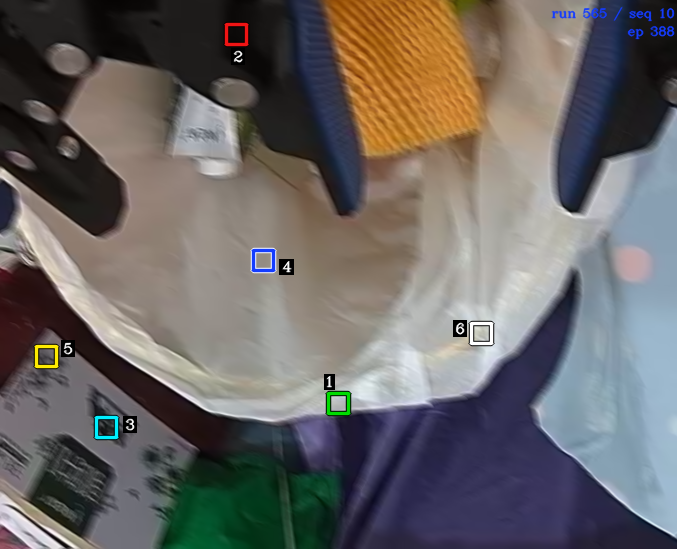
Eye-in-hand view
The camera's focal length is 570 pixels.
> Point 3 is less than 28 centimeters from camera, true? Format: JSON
{"estimate": false}
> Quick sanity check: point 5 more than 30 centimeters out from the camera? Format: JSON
{"estimate": true}
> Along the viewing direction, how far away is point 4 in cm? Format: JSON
{"estimate_cm": 31.6}
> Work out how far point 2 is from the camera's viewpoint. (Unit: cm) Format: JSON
{"estimate_cm": 7.8}
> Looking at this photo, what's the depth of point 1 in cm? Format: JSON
{"estimate_cm": 24.5}
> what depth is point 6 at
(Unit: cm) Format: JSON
{"estimate_cm": 21.6}
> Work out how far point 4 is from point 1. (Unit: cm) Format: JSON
{"estimate_cm": 10.4}
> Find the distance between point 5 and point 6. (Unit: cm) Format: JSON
{"estimate_cm": 64.5}
